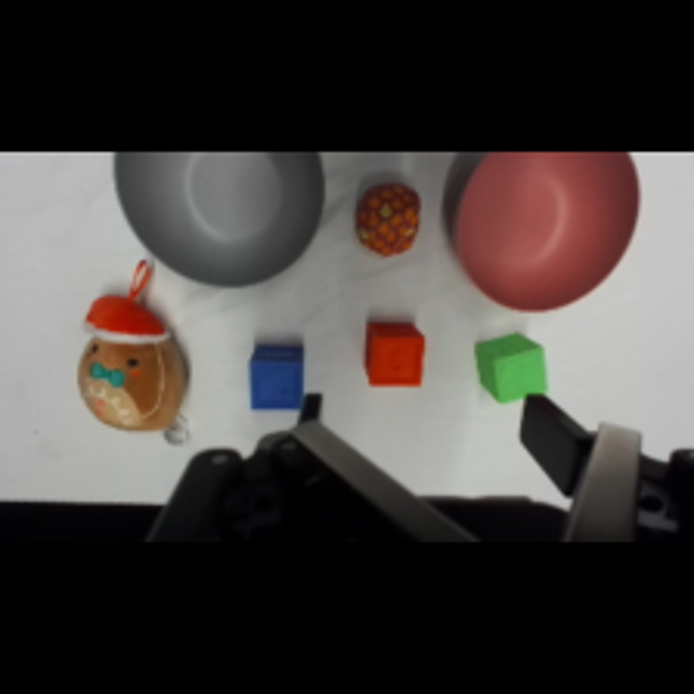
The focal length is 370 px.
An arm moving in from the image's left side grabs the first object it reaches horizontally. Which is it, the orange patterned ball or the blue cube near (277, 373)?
the blue cube
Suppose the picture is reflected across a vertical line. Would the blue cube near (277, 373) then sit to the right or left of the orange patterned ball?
right
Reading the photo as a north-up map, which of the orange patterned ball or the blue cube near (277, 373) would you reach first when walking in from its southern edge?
the blue cube
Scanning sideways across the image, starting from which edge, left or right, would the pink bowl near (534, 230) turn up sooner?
right
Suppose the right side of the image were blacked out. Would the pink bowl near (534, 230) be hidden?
yes
